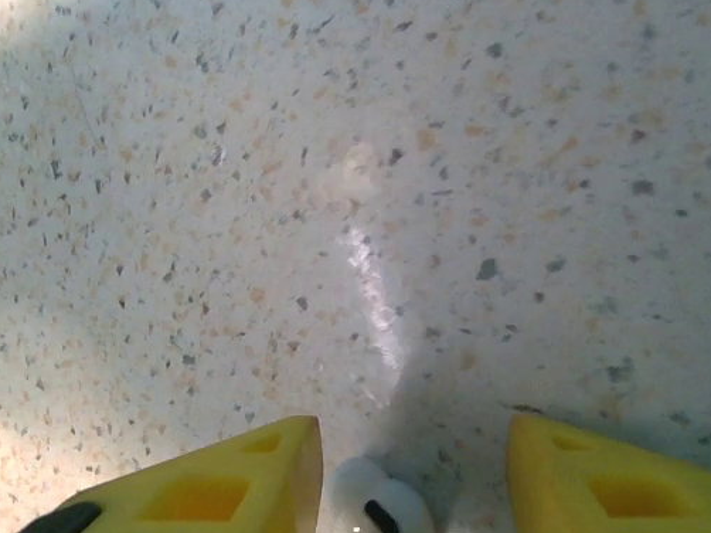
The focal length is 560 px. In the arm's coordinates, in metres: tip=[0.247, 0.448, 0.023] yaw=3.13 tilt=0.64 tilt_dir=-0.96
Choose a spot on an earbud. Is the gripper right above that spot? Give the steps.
Earbud: at (385, 522)
Spot straight below the gripper: (435, 428)
Offset right in the image ≈ -0.008 m
Offset up in the image ≈ -0.016 m
Image right, in the arm's axes = (cos(yaw), sin(yaw)) = (cos(3.13), sin(3.13)) = (-1.000, 0.012)
Image up, in the arm's axes = (-sin(yaw), cos(yaw)) = (-0.012, -1.000)
Move = offset right × image right + offset up × image up = -0.008 × (-1.000, 0.012) + (-0.016) × (-0.012, -1.000) = (0.008, 0.016) m
New position = tip + move = (0.247, 0.448) + (0.008, 0.016) = (0.255, 0.464) m
Distance to move = √(0.008² + 0.016²) = 0.018 m
Lined up (within 0.02 m)? 0.018 < 0.02, so yes
